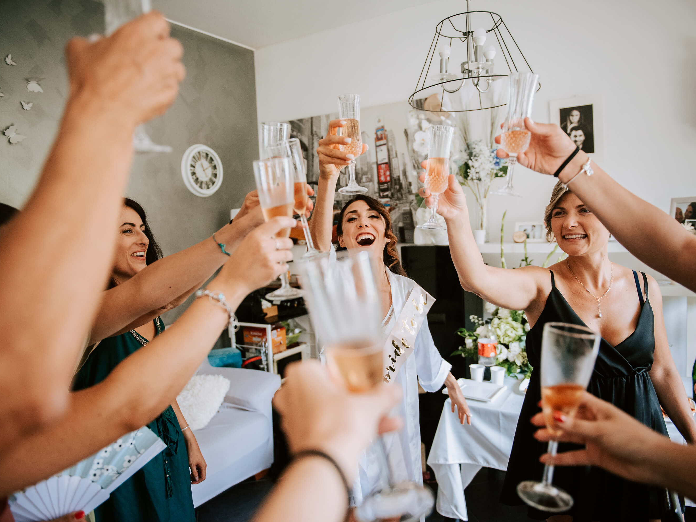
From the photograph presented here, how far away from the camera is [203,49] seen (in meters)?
4.20

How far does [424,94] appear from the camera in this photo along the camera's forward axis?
150 inches

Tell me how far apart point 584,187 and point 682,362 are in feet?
8.55

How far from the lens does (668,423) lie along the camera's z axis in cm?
199

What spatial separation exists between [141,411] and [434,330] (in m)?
2.66

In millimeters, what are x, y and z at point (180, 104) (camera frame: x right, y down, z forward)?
(-1565, -1458, 3965)

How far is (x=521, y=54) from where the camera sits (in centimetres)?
316

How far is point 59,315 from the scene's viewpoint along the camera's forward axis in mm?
464

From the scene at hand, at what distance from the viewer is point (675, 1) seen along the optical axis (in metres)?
2.84

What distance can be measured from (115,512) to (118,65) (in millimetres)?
1757

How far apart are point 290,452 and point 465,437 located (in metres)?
2.06

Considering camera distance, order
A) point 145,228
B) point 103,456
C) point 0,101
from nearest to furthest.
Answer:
point 103,456
point 145,228
point 0,101

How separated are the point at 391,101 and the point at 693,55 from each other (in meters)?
2.19

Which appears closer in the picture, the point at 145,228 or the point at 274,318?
the point at 145,228

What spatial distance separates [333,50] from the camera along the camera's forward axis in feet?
13.8

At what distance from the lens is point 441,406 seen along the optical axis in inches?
113

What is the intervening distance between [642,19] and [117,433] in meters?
3.84

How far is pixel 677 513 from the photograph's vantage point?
1.39 m

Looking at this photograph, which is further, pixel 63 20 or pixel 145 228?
pixel 63 20

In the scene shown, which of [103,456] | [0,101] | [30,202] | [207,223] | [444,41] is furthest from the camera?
[207,223]

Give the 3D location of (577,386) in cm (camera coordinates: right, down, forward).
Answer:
(42, 23, 77)

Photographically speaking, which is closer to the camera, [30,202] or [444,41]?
[30,202]

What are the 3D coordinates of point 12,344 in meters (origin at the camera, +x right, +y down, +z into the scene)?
(-0.35, 0.09, 0.45)
